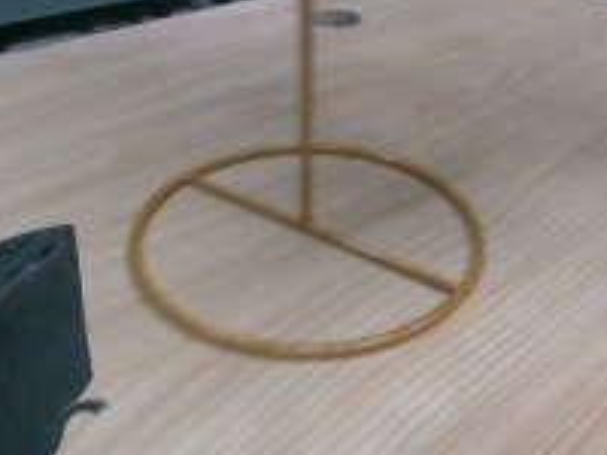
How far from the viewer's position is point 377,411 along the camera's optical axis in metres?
0.22

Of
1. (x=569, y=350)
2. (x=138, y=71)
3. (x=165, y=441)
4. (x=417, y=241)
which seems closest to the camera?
(x=165, y=441)

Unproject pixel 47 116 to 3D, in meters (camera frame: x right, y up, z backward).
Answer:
(-0.157, 0.068, -0.411)

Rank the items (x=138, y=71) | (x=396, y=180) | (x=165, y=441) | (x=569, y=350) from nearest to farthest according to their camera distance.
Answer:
(x=165, y=441) → (x=569, y=350) → (x=396, y=180) → (x=138, y=71)

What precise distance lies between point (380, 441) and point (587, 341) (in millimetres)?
95

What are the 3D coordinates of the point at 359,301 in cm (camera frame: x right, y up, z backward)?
(2.3, -3.0, -26.8)

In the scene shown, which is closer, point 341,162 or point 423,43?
point 341,162

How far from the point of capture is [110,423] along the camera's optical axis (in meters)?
0.22

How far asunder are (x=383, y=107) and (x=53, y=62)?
0.24 metres

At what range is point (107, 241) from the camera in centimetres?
30.5

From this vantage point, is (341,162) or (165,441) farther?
(341,162)

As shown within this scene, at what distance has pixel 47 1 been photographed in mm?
1656

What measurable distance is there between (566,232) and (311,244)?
121mm

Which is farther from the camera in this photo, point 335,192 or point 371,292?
point 335,192

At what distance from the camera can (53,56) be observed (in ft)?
1.61

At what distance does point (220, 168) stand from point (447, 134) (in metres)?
0.14

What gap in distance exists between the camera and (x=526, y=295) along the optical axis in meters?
0.27

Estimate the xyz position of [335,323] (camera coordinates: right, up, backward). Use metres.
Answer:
(0.013, -0.038, -0.258)

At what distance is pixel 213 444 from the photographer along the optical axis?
212 millimetres

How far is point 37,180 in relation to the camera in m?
0.35

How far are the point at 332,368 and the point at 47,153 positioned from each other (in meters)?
0.22

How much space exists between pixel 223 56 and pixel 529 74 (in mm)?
223

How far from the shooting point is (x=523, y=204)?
328mm
